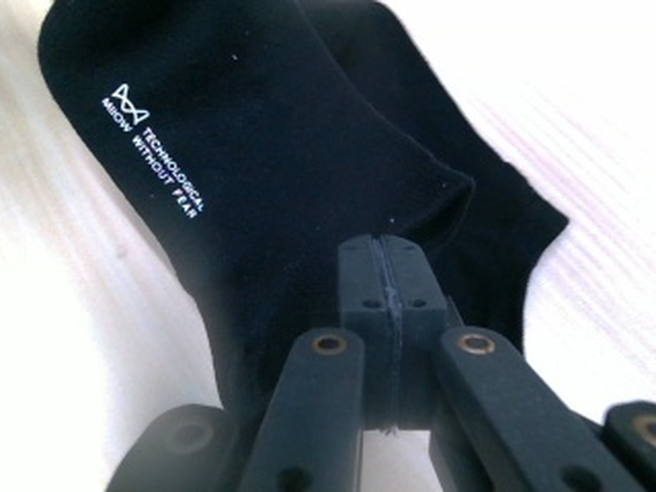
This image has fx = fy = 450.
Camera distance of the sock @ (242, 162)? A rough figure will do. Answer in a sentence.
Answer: The sock @ (242, 162) lies at roughly 18 cm from the camera.
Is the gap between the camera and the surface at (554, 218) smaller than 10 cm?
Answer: No
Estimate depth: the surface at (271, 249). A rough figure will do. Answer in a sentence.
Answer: Relative to the camera, the surface at (271, 249) sits at a depth of 17 cm.
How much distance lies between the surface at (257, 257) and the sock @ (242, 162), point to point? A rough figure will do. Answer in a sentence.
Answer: The estimated distance from the sock @ (242, 162) to the surface at (257, 257) is 4 cm.
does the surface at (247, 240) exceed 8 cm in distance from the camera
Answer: Yes
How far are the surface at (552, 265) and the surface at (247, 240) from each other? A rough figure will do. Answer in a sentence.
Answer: The surface at (552, 265) and the surface at (247, 240) are 12 cm apart.
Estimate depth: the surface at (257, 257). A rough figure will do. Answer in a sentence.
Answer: From where the picture was taken, the surface at (257, 257) is about 17 cm away.
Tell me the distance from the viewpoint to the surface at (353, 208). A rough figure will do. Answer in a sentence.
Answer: The estimated depth of the surface at (353, 208) from the camera is 17 cm.
